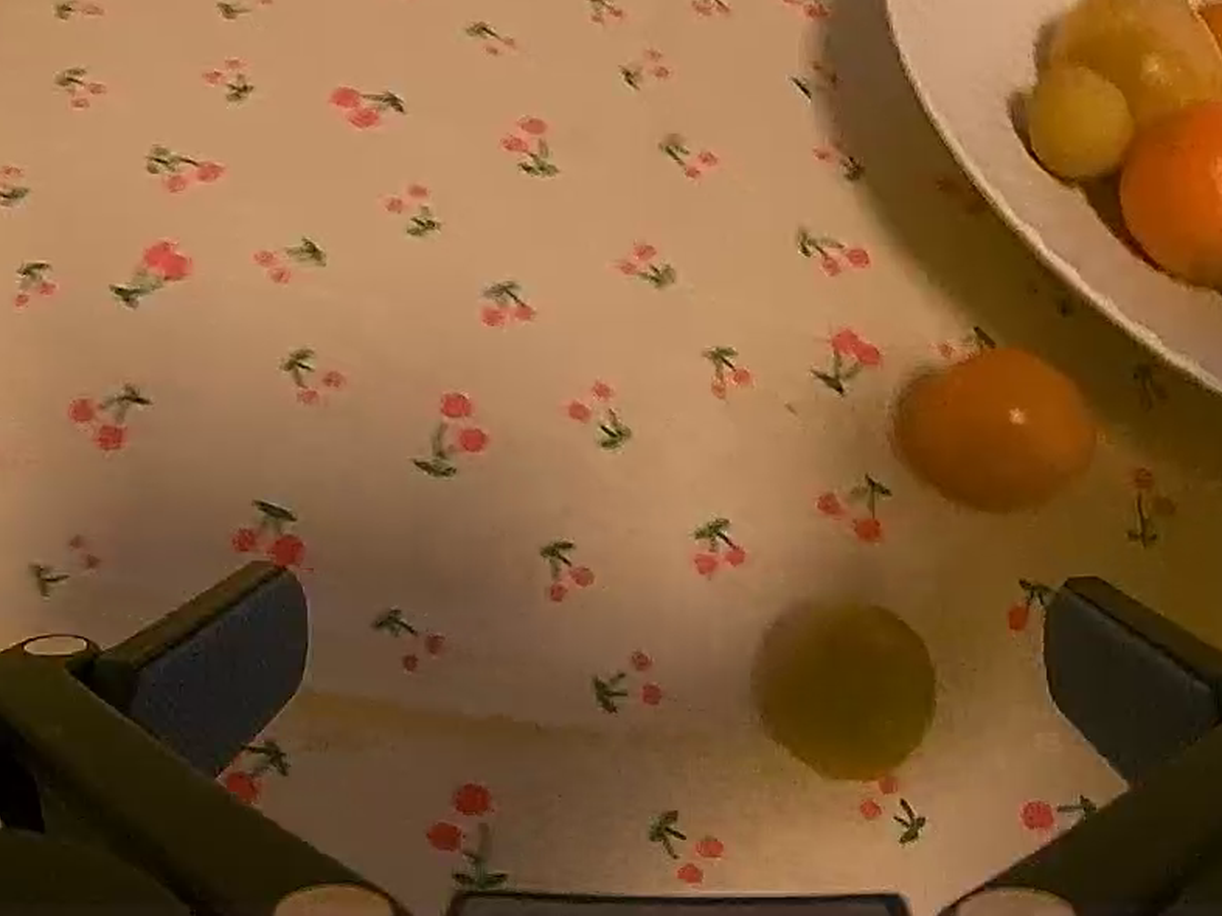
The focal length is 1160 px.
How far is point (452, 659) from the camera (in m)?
0.195
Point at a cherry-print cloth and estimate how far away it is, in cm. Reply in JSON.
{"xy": [340, 213], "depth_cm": 24.4}
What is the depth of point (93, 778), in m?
0.071
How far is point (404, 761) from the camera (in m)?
0.182
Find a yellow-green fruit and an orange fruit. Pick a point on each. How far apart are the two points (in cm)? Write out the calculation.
Yellow-green fruit: at (848, 713), depth ≈ 18.3 cm
Orange fruit: at (996, 426), depth ≈ 21.6 cm
Difference in the image plane ≈ 5.6 cm
Depth difference = 21.6 - 18.3 = 3.3 cm
Distance = √(difference in the image plane² + depth difference²) = √(5.6² + 3.3²) = 6.5 cm
